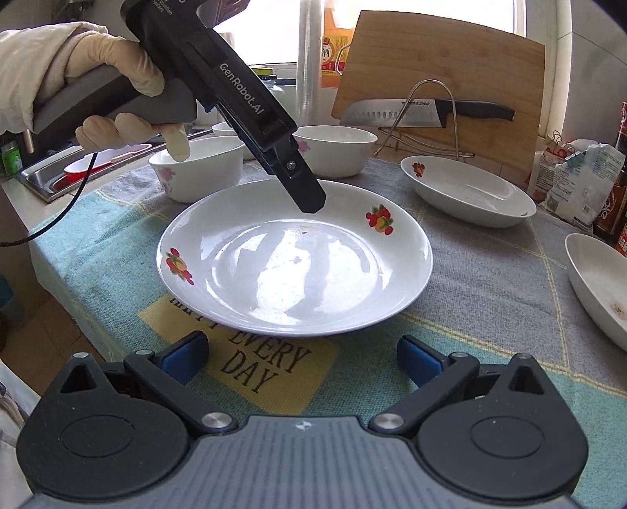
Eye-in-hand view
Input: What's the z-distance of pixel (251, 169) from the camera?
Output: 37.0 centimeters.
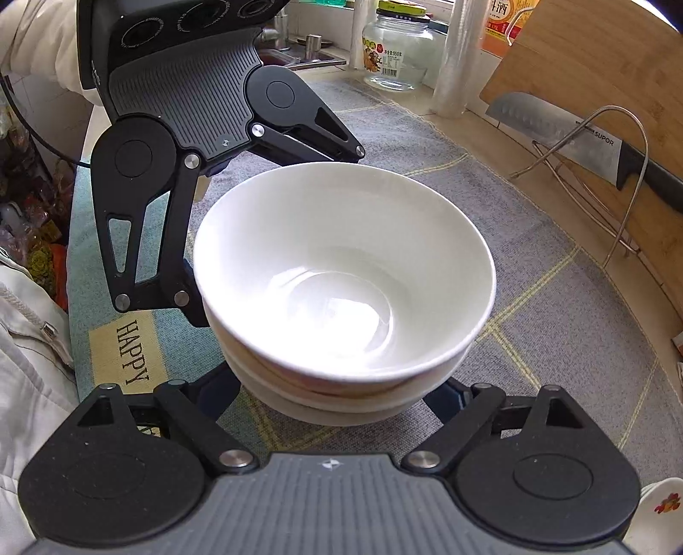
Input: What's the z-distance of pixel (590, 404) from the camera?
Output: 16.3 centimeters.
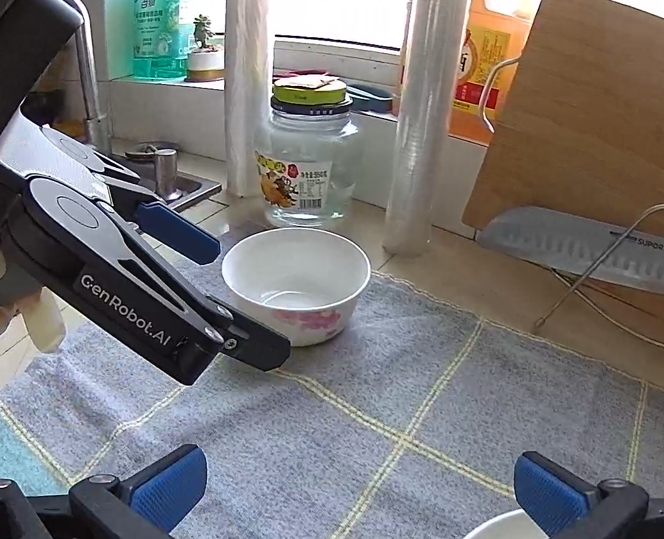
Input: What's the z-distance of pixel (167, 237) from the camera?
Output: 24.9 centimeters.
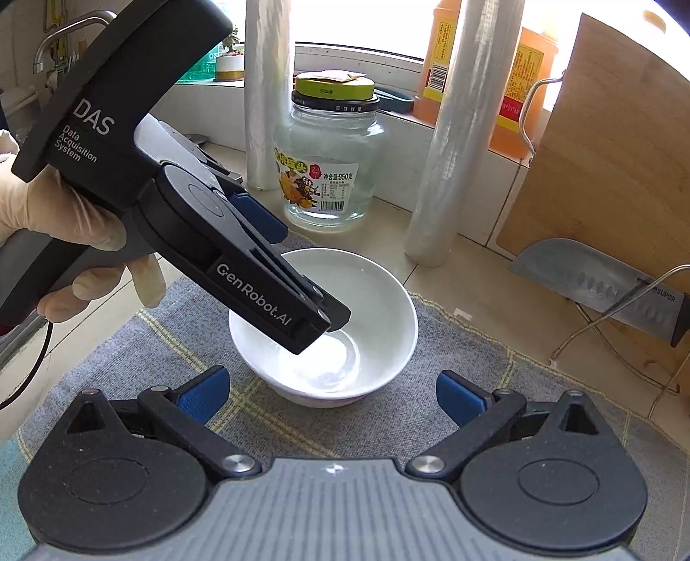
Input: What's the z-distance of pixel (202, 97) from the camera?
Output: 43.6 centimeters.
